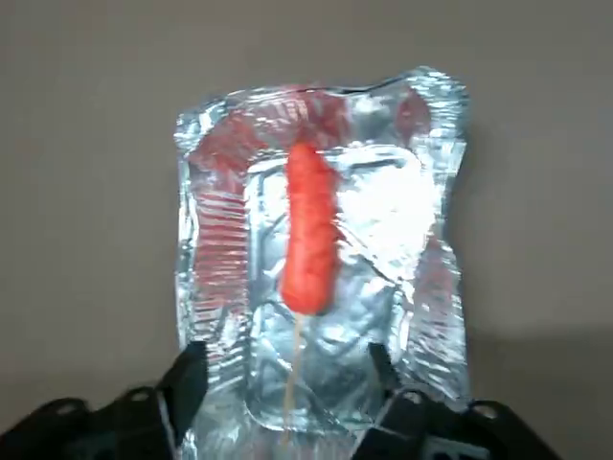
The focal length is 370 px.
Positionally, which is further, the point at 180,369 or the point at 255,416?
the point at 255,416

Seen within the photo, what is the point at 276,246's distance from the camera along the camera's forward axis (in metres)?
0.227

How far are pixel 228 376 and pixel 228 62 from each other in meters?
0.210

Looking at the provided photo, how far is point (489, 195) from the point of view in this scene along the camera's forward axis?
0.220 metres

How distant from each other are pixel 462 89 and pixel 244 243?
14.7 centimetres

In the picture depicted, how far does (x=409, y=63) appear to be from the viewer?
235 millimetres

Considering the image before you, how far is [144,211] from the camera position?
10.48 inches

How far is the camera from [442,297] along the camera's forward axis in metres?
0.181

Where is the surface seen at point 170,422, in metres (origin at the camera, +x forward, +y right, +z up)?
(0.107, -0.040, -0.054)

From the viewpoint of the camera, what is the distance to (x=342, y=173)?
0.223 metres

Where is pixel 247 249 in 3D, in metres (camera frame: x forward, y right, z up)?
(0.230, -0.037, -0.009)

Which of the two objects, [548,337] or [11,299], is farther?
[11,299]

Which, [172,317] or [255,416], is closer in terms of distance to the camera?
[255,416]

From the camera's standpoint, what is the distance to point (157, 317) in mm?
258

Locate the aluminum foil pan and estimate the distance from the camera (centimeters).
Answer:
[222,260], 22.1 centimeters

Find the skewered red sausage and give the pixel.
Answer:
(311, 231)

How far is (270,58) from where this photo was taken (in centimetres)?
25.5

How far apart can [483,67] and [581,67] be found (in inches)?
2.11

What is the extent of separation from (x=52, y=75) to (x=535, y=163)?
1.167 feet
